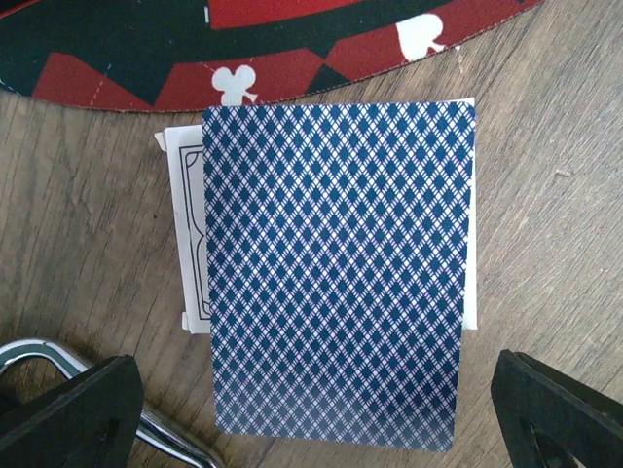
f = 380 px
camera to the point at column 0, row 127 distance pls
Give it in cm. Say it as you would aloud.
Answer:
Fourteen centimetres.
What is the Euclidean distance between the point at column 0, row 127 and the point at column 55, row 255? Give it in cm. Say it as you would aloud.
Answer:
Five centimetres.
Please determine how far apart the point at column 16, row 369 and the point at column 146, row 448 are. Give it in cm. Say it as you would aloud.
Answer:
Six centimetres.
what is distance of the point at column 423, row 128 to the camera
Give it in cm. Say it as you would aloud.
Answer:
Eight centimetres.
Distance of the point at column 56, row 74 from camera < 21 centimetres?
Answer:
Yes.
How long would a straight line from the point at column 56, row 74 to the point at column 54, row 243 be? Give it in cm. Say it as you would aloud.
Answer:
Six centimetres.
